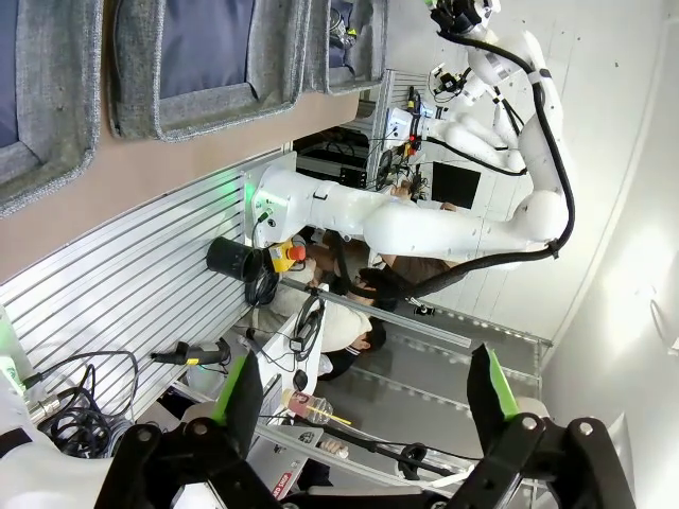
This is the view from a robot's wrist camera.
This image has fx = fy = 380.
**Question:** At what distance from the camera does pixel (192, 147) appear, in cm? Use a full sentence.
**Answer:** The estimated depth of pixel (192, 147) from the camera is 47.0 cm.

**Question:** How far from the camera would you say pixel (80, 86) is, in cm? Use a full sentence.
**Answer:** Pixel (80, 86) appears at a camera distance of 22.5 cm.

**Question:** From this vantage point, how far off is pixel (476, 302), in cm? Use a full sentence.
**Answer:** In this image, the depth of pixel (476, 302) is roughly 404.4 cm.

**Question:** Now find how far pixel (41, 237) is from pixel (80, 86). Give it in cm. Use a full sentence.
**Answer:** The direct distance between pixel (80, 86) and pixel (41, 237) works out to 15.9 cm.

**Question:** Camera distance of pixel (97, 66), in cm? Use a full sentence.
**Answer:** From the viewpoint of this photo, pixel (97, 66) is 21.8 cm away.

**Question:** Kindly provide the distance between pixel (628, 136) and pixel (105, 52). Give it in cm. Use a full sentence.
**Answer:** Between pixel (628, 136) and pixel (105, 52), the distance is 372.2 cm.

**Question:** Does pixel (41, 237) or pixel (628, 136) sit farther from the camera? Use a full sentence.
**Answer:** Of the pair pixel (41, 237) and pixel (628, 136), the one farther out is pixel (628, 136).

